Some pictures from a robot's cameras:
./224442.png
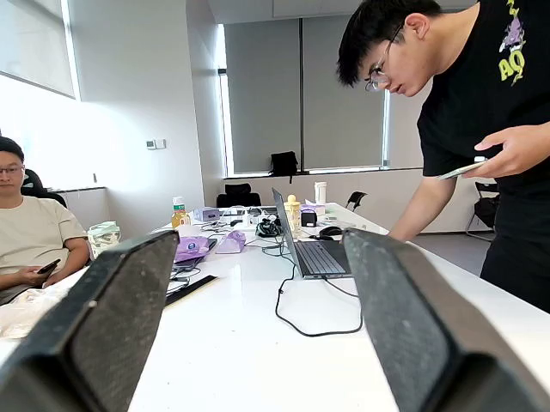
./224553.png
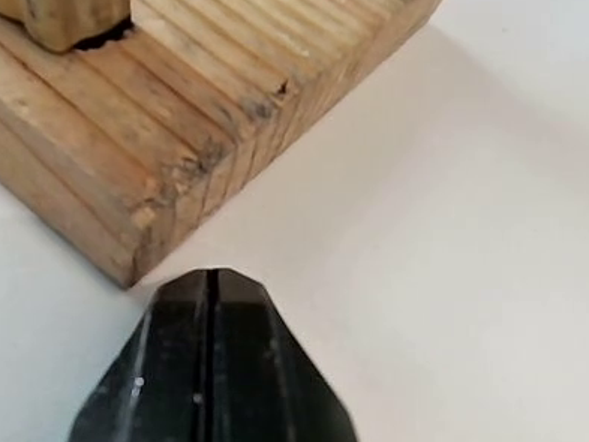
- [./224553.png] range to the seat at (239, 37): 10.7 centimeters
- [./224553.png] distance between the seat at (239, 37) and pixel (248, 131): 2.8 centimeters
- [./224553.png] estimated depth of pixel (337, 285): 10.9 centimeters
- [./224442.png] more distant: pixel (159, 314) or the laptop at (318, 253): the laptop at (318, 253)
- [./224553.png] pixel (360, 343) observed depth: 10.2 centimeters
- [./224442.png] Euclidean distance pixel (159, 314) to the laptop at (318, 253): 76.1 centimeters
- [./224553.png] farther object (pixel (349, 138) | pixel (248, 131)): pixel (349, 138)
